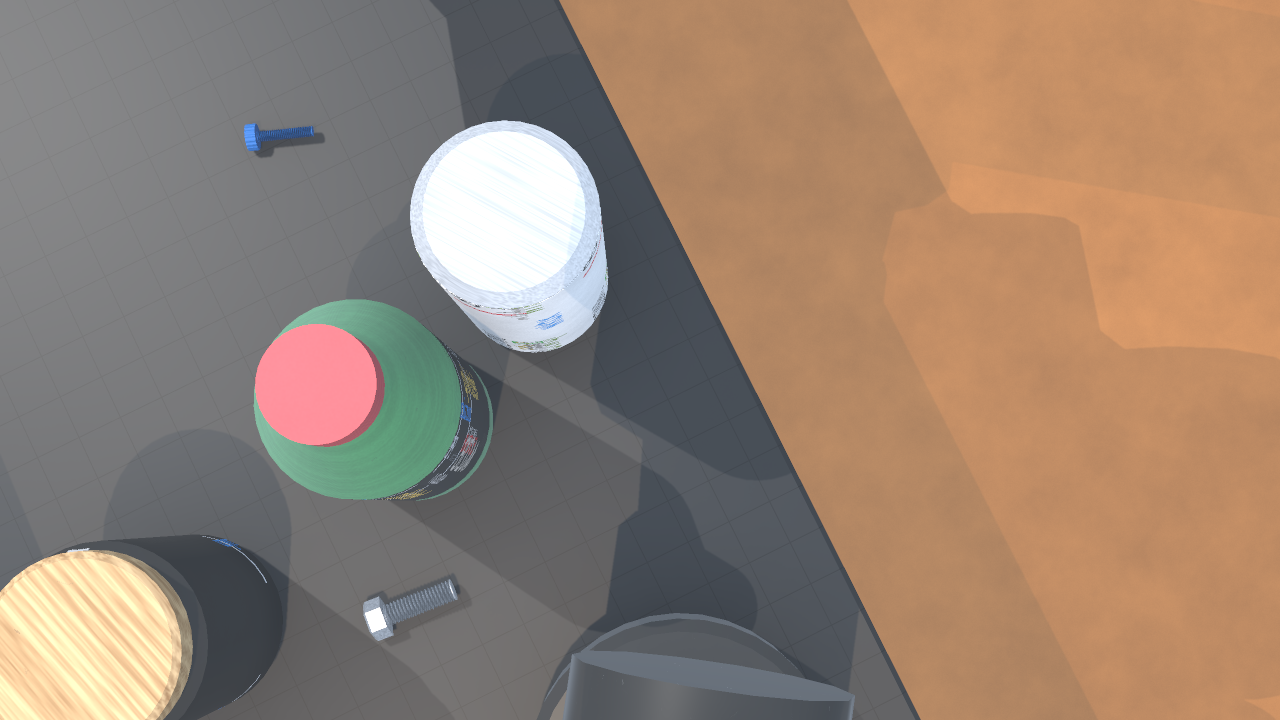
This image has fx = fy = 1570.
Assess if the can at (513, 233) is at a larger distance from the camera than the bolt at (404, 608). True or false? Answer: False
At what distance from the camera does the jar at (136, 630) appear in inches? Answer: Its depth is about 17.1 inches.
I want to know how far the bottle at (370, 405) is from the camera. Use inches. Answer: About 15.3 inches.
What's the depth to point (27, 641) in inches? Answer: Looks like 17.1 inches.
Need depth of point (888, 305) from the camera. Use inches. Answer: Somewhere near 50.6 inches.
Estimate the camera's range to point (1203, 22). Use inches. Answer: I'd say 51.5 inches.
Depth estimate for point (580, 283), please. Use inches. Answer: It's about 17.9 inches away.
